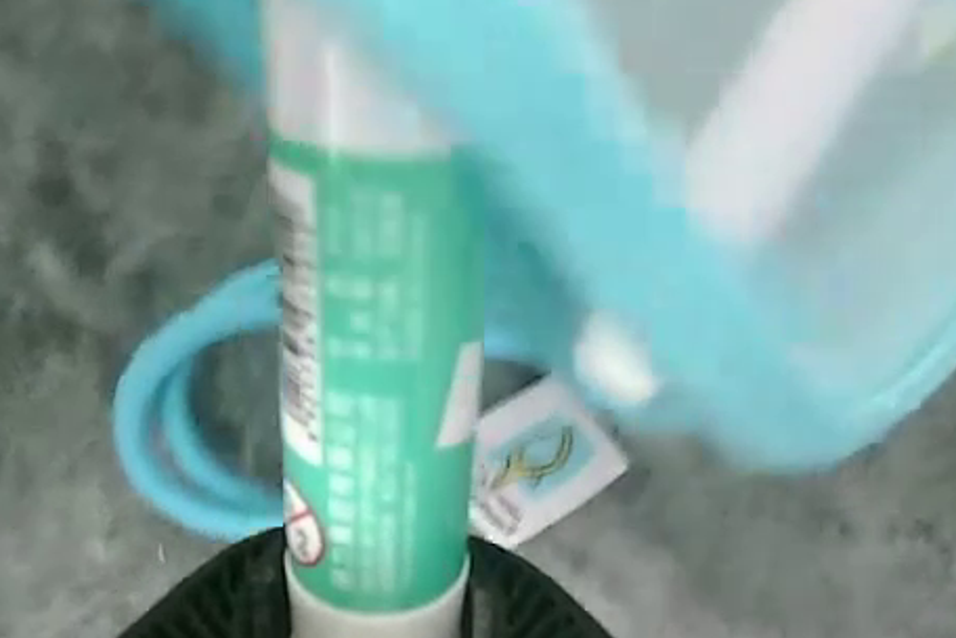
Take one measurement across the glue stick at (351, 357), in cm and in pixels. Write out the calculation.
Real size ≈ 2.1 cm
Edges: (281, 360), (480, 352)
Size in the image = sqrt((480 - 281)^2 + (360 - 352)^2) = 199 px
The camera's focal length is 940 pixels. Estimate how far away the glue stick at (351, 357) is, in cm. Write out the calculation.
Distance = focal length * real size / size in the image = 940 * 2.1 / 199 = 9.9 cm
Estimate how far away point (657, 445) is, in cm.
16.8
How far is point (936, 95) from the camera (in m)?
0.144
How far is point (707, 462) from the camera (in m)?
0.169
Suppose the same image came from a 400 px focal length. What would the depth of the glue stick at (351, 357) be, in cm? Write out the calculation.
Distance = focal length * real size / size in the image = 400 * 2.1 / 199 = 4.2 cm
